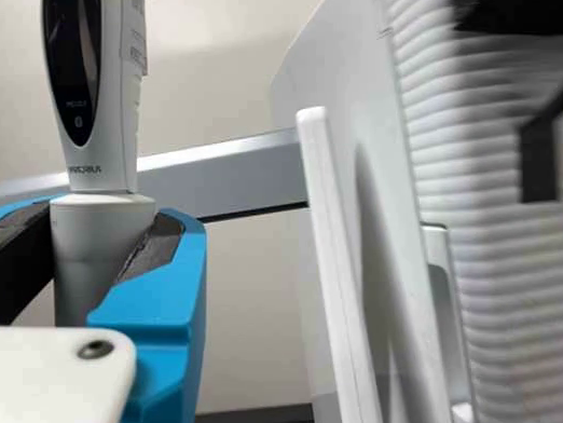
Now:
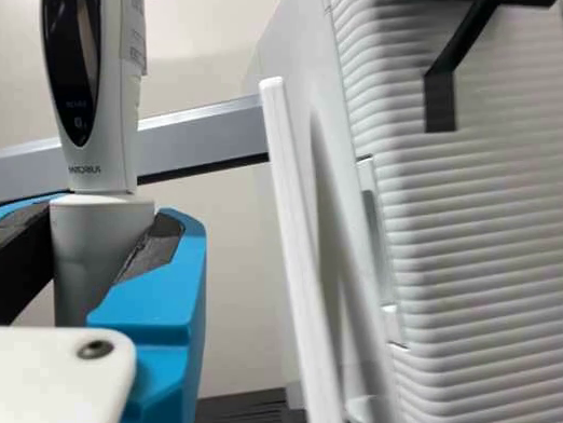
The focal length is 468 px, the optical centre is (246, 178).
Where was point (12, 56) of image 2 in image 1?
[25, 49]
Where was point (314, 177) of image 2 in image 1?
[358, 221]
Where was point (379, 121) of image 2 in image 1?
[456, 185]
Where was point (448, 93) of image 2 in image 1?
[549, 151]
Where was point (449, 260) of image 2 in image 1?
[547, 368]
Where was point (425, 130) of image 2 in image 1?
[519, 200]
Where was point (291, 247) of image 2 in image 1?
[338, 325]
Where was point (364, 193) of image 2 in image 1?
[431, 267]
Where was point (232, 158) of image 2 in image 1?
[264, 206]
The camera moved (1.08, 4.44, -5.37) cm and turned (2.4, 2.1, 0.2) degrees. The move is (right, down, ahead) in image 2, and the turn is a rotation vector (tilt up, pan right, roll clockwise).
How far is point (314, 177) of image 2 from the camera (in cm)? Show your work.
Same point in image 1: (358, 221)
Lens distortion: small
With the camera's turn undone = (358, 221) rotated by (-2.4, -2.1, -0.2) degrees = (341, 240)
Shift in y = 240 − 177 = 63 px
Pixels from centre = 240 − 178 = 62 px
Depth = (focal length × move down − pixels from centre × move ahead) / shift = (468 × 4.44 − 62 × (-5.37)) / 63 = (2077.92 − (-332.94)) / 63 = 2410.86 / 63 = 38.3 cm
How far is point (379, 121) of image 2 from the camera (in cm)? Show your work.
Same point in image 1: (456, 185)
Lens distortion: small
With the camera's turn undone = (456, 185) rotated by (-2.4, -2.1, -0.2) degrees = (436, 204)
Shift in y = 204 − 121 = 83 px
Pixels from centre = 204 − 178 = 26 px
Depth = (focal length × move down − pixels from centre × move ahead) / shift = (468 × 4.44 − 26 × (-5.37)) / 83 = (2077.92 − (-139.62)) / 83 = 2217.54 / 83 = 26.7 cm
